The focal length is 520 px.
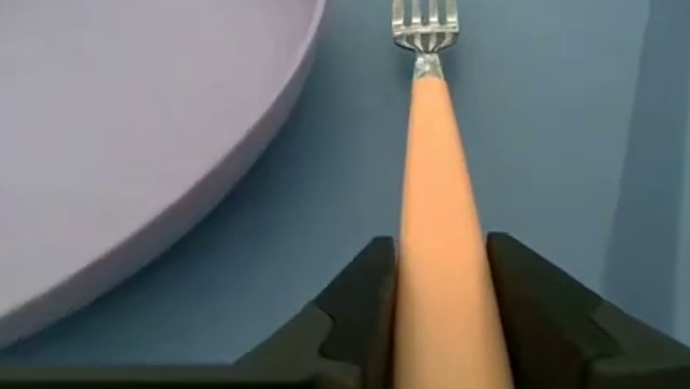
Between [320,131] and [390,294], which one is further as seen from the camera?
[320,131]

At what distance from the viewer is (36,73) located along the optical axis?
0.707 feet

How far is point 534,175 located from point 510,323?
7.9 cm

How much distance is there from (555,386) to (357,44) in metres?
0.159

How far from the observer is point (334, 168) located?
0.164 meters

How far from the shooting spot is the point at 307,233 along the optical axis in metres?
0.151

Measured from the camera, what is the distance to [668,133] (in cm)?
13.6

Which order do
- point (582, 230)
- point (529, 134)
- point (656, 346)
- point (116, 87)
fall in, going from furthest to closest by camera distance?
1. point (116, 87)
2. point (529, 134)
3. point (582, 230)
4. point (656, 346)

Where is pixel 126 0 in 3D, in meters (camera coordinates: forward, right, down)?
(0.236, -0.097, -0.086)

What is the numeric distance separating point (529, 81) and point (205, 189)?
113 mm

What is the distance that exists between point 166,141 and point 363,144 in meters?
0.067

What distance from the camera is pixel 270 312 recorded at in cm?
13.8

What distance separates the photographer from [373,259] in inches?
3.68

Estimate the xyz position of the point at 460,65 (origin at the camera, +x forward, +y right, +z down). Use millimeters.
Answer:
(183, 41, -46)

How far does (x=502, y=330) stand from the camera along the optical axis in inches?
3.31

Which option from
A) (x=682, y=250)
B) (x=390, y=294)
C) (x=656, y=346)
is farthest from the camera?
(x=682, y=250)

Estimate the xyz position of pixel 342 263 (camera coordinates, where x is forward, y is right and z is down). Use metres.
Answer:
(0.143, 0.000, 0.019)

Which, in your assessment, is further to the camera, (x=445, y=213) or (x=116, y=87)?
(x=116, y=87)

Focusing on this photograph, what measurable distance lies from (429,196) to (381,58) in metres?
0.106

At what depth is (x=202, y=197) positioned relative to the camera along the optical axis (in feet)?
0.405

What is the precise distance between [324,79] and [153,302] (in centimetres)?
9.4

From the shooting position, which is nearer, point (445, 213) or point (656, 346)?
point (656, 346)

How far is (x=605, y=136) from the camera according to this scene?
154 millimetres
